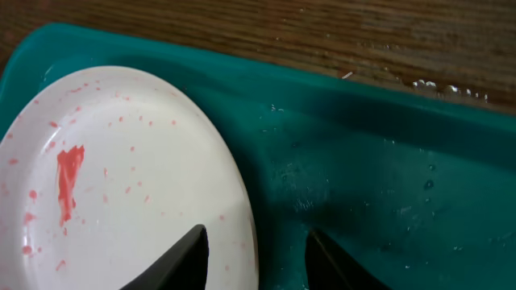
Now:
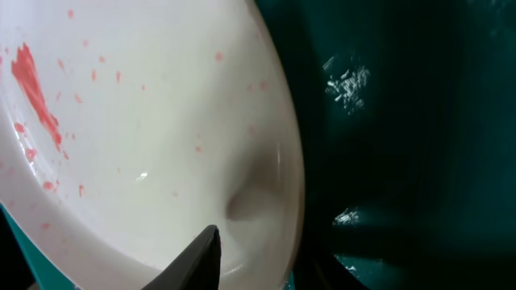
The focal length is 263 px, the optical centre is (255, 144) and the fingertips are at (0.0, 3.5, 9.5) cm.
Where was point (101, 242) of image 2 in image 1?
out of view
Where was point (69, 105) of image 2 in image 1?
[93, 200]
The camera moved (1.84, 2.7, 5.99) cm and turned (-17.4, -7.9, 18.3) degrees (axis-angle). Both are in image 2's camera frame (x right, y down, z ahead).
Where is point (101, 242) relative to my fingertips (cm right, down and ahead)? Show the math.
Same point in image 1: out of view, so can't triangulate
Estimated depth ~ 13.8 cm
Right of the camera = (x - centre x) * depth / focal length = (101 - 255) * 13.8 / 263 = -8.1 cm
Down from the camera = (y - centre y) * depth / focal length = (242 - 144) * 13.8 / 263 = 5.1 cm
From the fingertips = (right, down, depth) - fingertips = (-8.1, 5.1, 13.8) - (0.0, 3.5, 9.5) = (-8.1, 1.6, 4.3) cm
Would closing now pinch that exact spot? no
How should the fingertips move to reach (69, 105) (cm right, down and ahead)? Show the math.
Same point in image 1: (93, 200)
Lens distortion: small
With the camera's turn undone = (93, 200) rotated by (17.4, 7.9, -18.3) degrees = (155, 157)
Disparity in x = 155 - 69 = 86 px
Pixels from centre = 155 - 255 = -100 px
Depth = (focal length * move right - pixels from centre * move ahead) / disparity = (263 * 1.84 - (-100) * 5.99) / 86 = (483.92 - (-599)) / 86 = 1082.92 / 86 = 12.6 cm
Right of the camera = (x - centre x) * depth / focal length = (69 - 255) * 12.6 / 263 = -8.9 cm
Down from the camera = (y - centre y) * depth / focal length = (105 - 144) * 12.6 / 263 = -1.9 cm
From the fingertips = (right, down, depth) - fingertips = (-8.9, -1.9, 12.6) - (0.0, 3.5, 9.5) = (-8.9, -5.4, 3.1) cm
Would closing now pinch that exact spot? no
